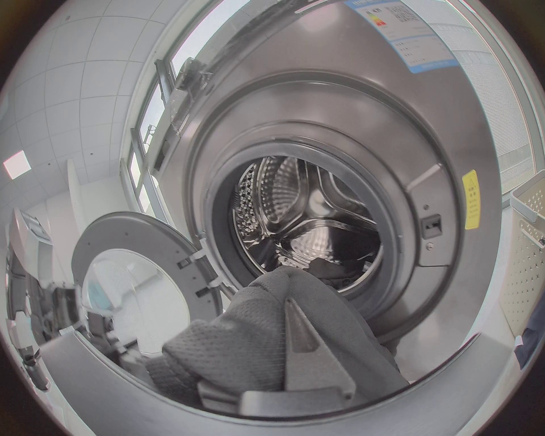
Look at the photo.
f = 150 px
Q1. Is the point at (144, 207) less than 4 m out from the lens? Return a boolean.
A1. True

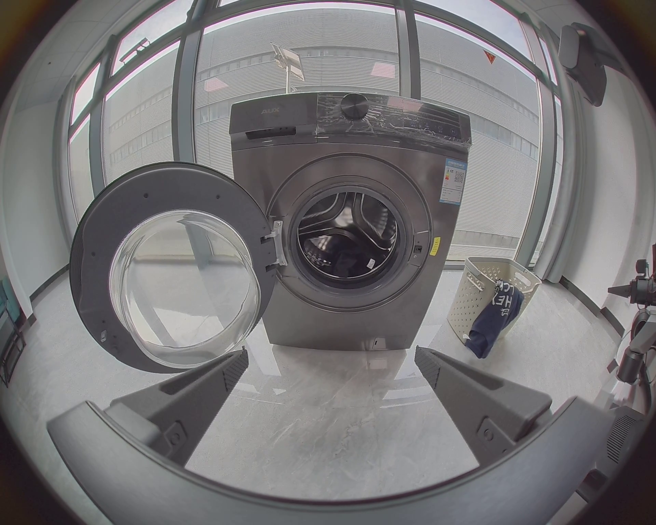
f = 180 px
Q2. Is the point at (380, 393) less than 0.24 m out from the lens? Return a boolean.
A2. False

